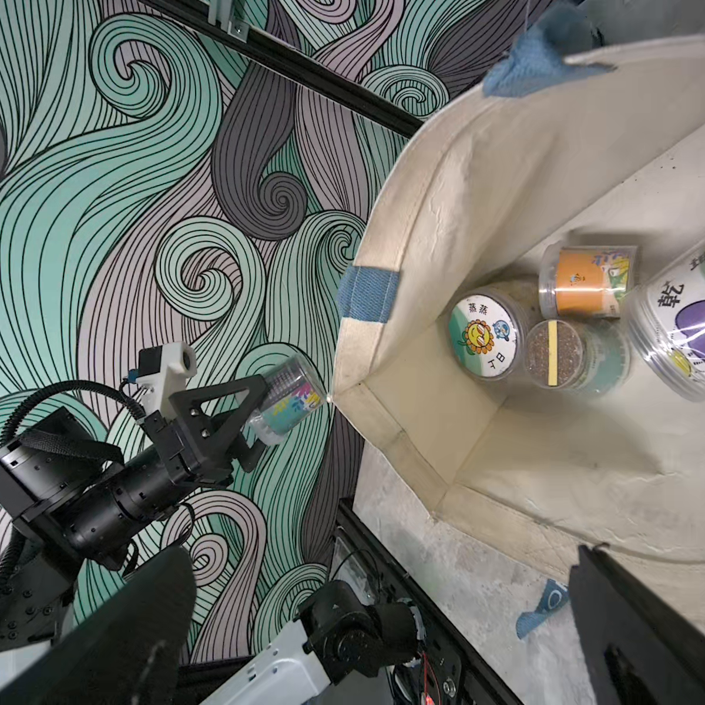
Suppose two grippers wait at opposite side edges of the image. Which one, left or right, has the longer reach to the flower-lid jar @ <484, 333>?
Left

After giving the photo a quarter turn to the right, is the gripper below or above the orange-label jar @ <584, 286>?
Above

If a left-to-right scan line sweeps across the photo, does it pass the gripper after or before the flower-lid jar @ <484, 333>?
Before

